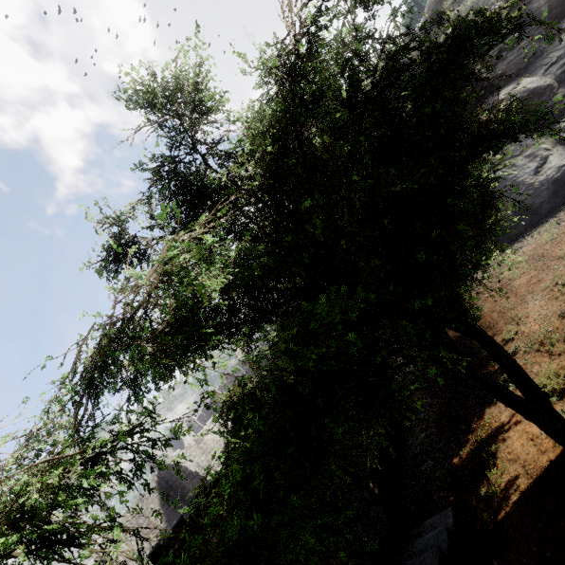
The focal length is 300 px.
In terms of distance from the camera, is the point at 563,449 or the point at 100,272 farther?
the point at 563,449

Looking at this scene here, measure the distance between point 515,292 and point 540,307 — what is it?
6.84 feet

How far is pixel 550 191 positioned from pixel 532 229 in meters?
1.90

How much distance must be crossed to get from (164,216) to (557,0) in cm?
2680

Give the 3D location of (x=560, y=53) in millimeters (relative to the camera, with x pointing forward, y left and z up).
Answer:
(16422, -14764, 12180)

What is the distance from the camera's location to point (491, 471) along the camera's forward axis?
27.4 feet

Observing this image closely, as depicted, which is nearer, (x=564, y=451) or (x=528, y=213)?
(x=564, y=451)

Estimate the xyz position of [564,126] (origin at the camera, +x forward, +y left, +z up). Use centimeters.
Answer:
(1502, -1373, 761)

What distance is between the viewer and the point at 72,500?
224 cm

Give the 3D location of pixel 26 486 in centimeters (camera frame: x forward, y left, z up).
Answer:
(195, 168, -133)

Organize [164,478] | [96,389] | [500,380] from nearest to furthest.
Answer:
[96,389], [500,380], [164,478]

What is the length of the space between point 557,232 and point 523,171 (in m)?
4.66

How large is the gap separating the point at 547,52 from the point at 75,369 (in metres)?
25.8

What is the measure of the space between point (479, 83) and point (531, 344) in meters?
16.7

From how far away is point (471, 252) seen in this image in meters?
18.8

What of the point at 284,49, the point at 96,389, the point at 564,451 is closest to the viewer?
the point at 96,389

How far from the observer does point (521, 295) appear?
40.9ft

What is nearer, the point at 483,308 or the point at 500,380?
the point at 500,380

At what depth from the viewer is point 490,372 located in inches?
430

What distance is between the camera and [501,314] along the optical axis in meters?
12.8

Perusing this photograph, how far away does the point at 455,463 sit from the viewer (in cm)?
959

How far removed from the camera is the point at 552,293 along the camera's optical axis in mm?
11050

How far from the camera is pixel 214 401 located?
349 centimetres
